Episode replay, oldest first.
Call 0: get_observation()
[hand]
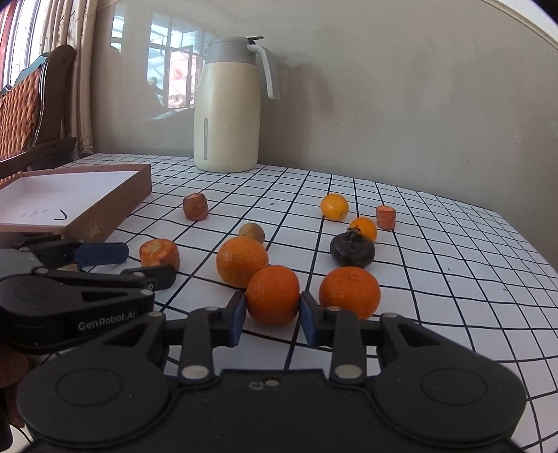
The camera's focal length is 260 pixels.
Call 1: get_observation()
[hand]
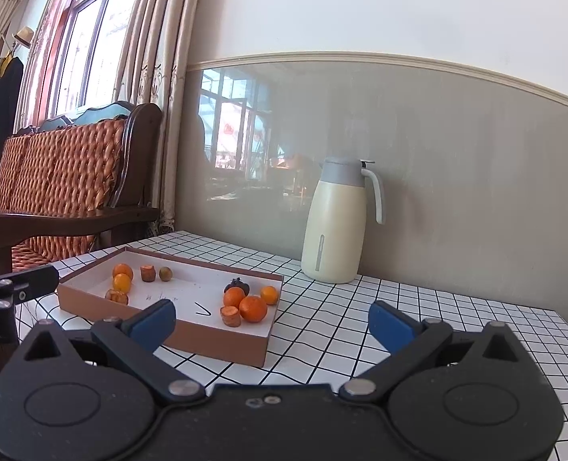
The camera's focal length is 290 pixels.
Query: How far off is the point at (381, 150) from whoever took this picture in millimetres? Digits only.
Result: 691
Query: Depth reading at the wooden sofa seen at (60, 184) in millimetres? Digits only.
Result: 892
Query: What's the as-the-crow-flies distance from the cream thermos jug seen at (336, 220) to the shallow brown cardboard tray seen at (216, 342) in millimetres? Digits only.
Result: 374
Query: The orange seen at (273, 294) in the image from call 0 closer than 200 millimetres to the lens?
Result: Yes.
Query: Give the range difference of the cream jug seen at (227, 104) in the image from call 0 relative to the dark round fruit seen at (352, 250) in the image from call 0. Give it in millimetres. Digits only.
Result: 197
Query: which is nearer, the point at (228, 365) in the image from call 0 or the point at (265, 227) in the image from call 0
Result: point at (228, 365) in the image from call 0
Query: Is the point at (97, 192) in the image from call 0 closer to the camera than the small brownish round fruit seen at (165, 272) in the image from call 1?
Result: Yes.
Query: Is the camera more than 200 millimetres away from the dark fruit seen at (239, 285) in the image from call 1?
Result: Yes.
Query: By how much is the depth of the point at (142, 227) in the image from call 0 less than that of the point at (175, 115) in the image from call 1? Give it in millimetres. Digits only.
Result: 590
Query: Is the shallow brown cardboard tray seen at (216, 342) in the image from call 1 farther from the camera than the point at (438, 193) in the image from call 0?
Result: No.
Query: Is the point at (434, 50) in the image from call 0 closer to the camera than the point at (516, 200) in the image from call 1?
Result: Yes.
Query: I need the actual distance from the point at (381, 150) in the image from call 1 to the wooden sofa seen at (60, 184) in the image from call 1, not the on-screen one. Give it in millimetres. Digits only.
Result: 1108
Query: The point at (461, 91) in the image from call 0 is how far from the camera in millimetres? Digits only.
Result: 388
